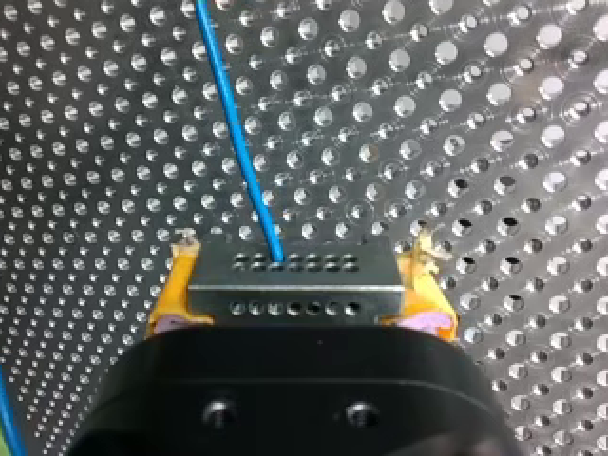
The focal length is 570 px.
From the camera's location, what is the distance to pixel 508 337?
0.942ft

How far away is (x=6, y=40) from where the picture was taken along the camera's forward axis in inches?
13.20

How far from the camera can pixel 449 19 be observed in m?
0.24

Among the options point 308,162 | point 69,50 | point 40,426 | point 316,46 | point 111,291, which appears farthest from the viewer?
point 40,426

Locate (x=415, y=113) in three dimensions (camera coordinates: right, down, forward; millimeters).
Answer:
(50, -52, 259)

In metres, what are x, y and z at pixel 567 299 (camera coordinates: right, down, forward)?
(0.122, 0.033, 0.268)

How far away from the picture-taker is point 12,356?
476 millimetres

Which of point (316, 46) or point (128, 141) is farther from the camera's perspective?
point (128, 141)

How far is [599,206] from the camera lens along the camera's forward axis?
0.805ft

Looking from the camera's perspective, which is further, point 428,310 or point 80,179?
point 80,179

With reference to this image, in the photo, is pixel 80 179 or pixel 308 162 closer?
pixel 308 162

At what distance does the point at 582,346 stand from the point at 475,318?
0.05m

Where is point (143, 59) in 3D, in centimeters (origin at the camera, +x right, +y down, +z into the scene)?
(-8.7, -9.1, 30.7)

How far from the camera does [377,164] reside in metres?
0.28

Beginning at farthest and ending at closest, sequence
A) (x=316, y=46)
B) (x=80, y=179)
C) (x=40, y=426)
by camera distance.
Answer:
(x=40, y=426), (x=80, y=179), (x=316, y=46)

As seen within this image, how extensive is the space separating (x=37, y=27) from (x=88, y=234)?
0.13 m

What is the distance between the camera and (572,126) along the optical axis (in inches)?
9.31

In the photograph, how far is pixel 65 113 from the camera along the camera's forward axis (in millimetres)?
341

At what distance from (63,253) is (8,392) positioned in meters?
0.19

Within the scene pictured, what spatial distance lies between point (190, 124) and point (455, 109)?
14.0cm

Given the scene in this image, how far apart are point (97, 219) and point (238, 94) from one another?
0.466 ft

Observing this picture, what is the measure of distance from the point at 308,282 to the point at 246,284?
12 mm

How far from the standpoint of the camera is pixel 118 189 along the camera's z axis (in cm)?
34.9
